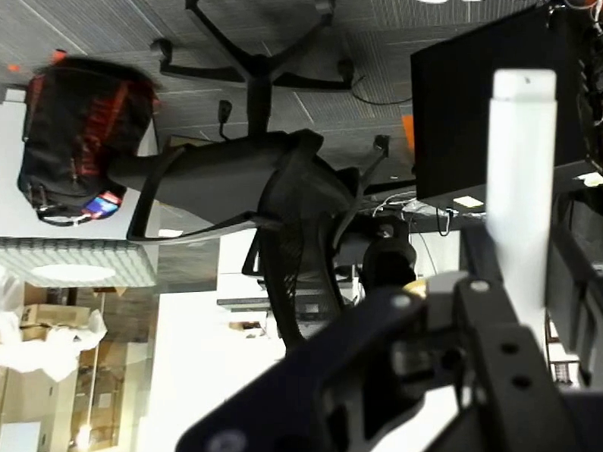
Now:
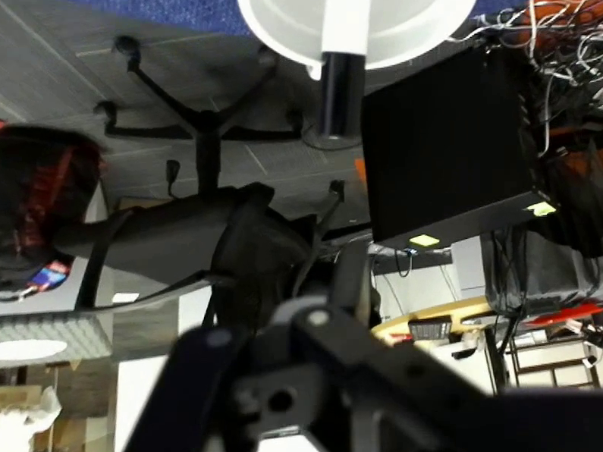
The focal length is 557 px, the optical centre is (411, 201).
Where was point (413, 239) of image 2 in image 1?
[457, 199]
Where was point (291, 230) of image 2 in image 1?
[338, 180]
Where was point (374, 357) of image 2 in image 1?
on the gripper
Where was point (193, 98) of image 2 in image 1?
[246, 41]
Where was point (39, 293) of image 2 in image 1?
[92, 220]
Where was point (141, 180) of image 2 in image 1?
[192, 119]
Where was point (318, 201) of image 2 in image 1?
[361, 155]
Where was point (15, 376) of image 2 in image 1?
[66, 297]
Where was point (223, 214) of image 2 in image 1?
[272, 158]
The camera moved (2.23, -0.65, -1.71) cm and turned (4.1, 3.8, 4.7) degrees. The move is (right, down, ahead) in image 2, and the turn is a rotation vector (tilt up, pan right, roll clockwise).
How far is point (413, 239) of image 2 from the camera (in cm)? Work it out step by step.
Same point in image 1: (457, 199)
Lens distortion: small
Corrected for the turn = (457, 199) rotated by (-4.1, -3.8, -4.7) degrees = (421, 237)
Disparity in x = 421 - 413 = 8 px, too small to triangulate
Estimated depth: about 173.5 cm
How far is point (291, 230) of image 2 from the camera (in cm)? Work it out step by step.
Same point in image 1: (338, 180)
Lens distortion: small
Corrected for the turn = (338, 180) rotated by (-4.1, -3.8, -4.7) degrees = (300, 227)
Disparity in x = 300 - 291 = 9 px, too small to triangulate
Estimated depth: about 158.0 cm
